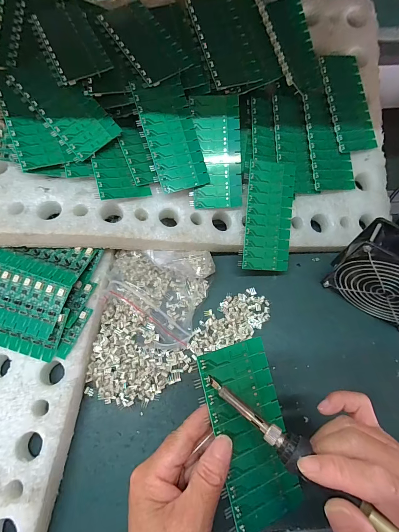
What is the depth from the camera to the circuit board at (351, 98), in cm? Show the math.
Edges: (335, 55), (359, 151)
Physical size across the line of sight ≈ 13.8 cm
Apparent size = sqrt((359 - 335)^2 + (151 - 55)^2) = 99 px
Focal length ≈ 280 px
Depth = focal length * physical size / apparent size = 280 * 13.8 / 99 = 39.0 cm
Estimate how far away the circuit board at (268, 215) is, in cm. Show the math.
Edges: (273, 162), (264, 271)
Physical size across the line of sight ≈ 14.2 cm
Apparent size = sqrt((273 - 264)^2 + (271 - 162)^2) = 109 px
Depth = focal length * physical size / apparent size = 280 * 14.2 / 109 = 36.5 cm
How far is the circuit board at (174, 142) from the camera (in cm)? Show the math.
Edges: (158, 85), (188, 189)
Physical size across the line of sight ≈ 13.4 cm
Apparent size = sqrt((188 - 158)^2 + (189 - 85)^2) = 108 px
Depth = focal length * physical size / apparent size = 280 * 13.4 / 108 = 34.7 cm
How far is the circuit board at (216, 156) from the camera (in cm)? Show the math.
Edges: (214, 95), (218, 208)
Physical size across the line of sight ≈ 14.5 cm
Apparent size = sqrt((218 - 214)^2 + (208 - 95)^2) = 113 px
Depth = focal length * physical size / apparent size = 280 * 14.5 / 113 = 35.9 cm
